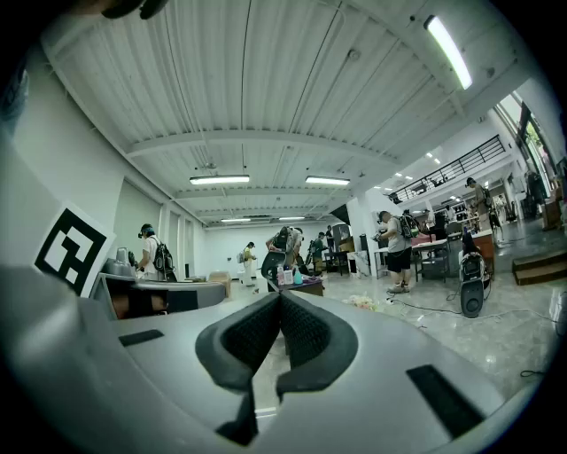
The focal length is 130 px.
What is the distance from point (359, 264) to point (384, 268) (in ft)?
2.289

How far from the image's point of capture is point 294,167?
9.046ft

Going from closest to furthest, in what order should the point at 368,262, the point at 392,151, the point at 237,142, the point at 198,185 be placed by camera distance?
the point at 237,142, the point at 392,151, the point at 198,185, the point at 368,262

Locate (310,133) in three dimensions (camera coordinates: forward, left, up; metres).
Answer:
(1.864, -0.475, 1.470)

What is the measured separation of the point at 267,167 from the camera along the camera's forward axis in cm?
267.0

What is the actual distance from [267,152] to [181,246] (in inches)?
149.34

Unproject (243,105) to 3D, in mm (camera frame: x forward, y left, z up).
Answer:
(1290, 462, 1489)

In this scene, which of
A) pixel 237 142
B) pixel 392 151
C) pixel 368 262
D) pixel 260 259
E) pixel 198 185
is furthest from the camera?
pixel 260 259

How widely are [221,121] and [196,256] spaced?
4.570 meters

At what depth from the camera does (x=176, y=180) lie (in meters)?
2.543

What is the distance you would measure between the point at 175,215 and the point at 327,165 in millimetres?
4628

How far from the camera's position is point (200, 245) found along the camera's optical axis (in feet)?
15.510

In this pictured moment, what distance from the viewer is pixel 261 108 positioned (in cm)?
138.2

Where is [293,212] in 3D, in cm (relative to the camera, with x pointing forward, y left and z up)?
(503.8, -49.2, 50.4)

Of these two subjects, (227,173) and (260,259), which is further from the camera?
(260,259)

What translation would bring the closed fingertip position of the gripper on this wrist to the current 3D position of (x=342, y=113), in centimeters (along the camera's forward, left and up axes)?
(138.0, -89.0, 165.1)

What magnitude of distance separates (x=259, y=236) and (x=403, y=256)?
14.641 ft

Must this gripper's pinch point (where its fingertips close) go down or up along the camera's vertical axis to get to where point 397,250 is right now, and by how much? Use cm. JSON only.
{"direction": "down", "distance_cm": 36.2}

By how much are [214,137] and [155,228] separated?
2785 mm

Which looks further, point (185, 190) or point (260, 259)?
point (260, 259)

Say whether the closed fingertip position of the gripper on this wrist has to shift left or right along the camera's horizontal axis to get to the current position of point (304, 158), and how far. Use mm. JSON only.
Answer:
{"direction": "right", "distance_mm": 478}

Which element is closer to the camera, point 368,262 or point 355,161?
point 355,161

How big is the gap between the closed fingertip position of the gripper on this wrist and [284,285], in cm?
129.9

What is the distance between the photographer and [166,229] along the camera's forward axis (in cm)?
286.1

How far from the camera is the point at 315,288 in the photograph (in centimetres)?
125.8

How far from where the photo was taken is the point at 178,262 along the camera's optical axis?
11.357 feet

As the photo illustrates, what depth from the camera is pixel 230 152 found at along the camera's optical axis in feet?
6.944
